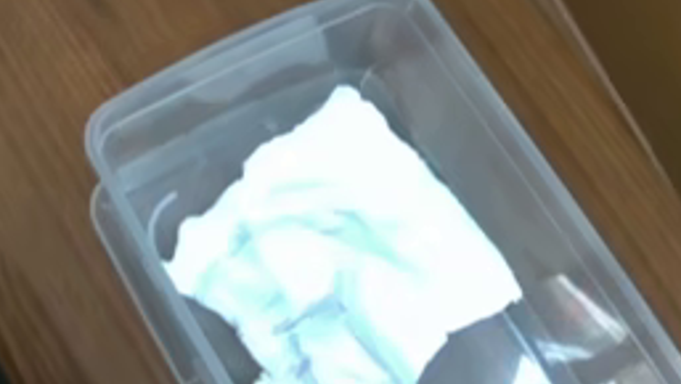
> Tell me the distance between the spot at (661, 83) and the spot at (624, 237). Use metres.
Close to 0.105 m.
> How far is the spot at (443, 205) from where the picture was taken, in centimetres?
It's 47.6 cm away.
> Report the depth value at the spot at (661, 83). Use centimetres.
Somewhere near 55.8 cm.
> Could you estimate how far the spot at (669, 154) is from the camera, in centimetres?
Estimated at 57.3 cm.
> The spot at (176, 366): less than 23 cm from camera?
No.
